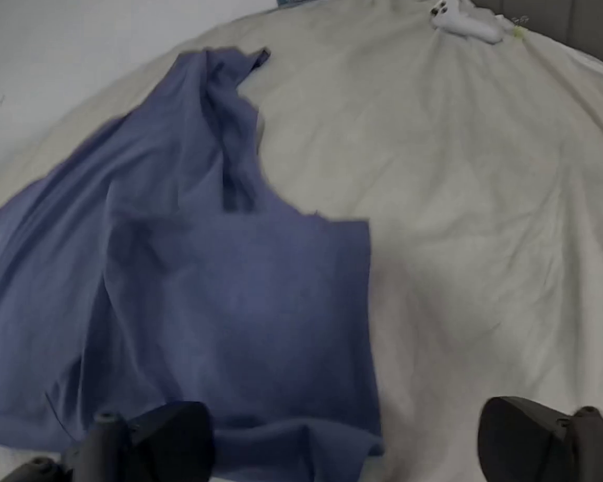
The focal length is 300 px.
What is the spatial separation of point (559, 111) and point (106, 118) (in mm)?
705

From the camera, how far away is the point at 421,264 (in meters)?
0.151

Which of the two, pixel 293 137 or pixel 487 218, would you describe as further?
pixel 293 137

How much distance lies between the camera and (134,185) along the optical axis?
0.266 m

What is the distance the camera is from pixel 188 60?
33.4cm

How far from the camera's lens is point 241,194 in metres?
0.220

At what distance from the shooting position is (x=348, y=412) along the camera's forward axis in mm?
104

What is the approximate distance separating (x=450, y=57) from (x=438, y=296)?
312 millimetres

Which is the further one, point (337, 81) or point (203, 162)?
point (337, 81)

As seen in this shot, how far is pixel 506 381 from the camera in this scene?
0.104m

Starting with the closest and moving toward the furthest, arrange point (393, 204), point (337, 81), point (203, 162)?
point (393, 204) < point (203, 162) < point (337, 81)

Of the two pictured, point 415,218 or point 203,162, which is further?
point 203,162

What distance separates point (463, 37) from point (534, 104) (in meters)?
0.198

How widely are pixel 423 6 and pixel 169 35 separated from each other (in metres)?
0.865

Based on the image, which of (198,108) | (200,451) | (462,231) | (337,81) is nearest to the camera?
(200,451)

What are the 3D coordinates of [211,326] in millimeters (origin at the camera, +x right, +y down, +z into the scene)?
(-45, 41, 138)

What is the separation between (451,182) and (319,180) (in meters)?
0.091

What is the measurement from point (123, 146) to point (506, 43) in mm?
539

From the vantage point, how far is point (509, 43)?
0.292 m

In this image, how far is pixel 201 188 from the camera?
217 mm

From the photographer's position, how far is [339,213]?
0.186 metres

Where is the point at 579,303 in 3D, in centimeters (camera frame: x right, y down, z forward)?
(14.8, 3.1, 10.9)

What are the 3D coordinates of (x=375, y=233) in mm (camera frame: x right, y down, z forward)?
(43, -4, 170)
